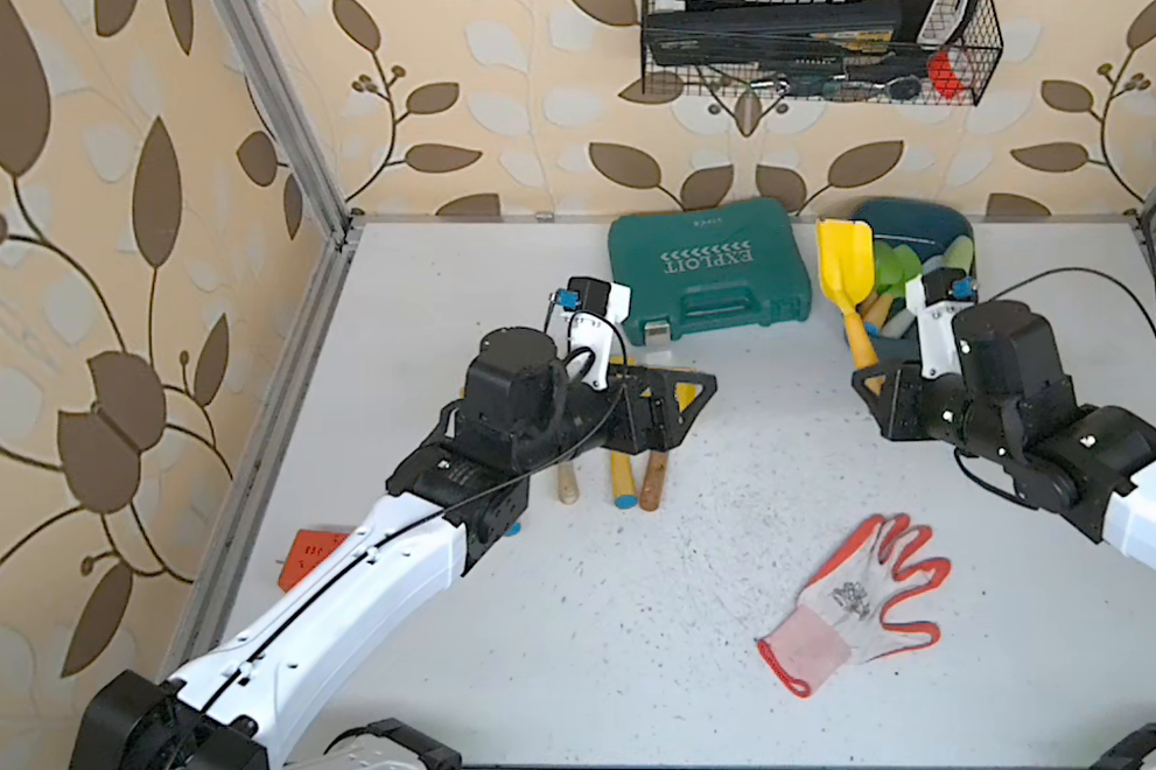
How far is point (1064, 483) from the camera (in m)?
0.565
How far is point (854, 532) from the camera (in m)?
0.929
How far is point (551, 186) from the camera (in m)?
1.230
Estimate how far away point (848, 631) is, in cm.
85.8
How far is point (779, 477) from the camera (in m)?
0.979
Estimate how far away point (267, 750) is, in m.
0.430
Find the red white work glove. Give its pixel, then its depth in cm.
(836, 622), 86.1 cm
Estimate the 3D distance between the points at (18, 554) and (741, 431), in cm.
68.7
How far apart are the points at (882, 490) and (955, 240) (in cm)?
36.9
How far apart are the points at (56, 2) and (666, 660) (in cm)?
81.6
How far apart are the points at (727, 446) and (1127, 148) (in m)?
0.687
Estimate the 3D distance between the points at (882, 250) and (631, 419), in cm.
61.5
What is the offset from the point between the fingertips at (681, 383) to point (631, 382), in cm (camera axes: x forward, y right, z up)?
-9.9, -3.9, 1.0
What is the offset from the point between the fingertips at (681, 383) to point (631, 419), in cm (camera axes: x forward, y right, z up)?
-10.1, -3.9, -2.0
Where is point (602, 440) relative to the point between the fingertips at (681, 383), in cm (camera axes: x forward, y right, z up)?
-8.7, -6.4, -3.9
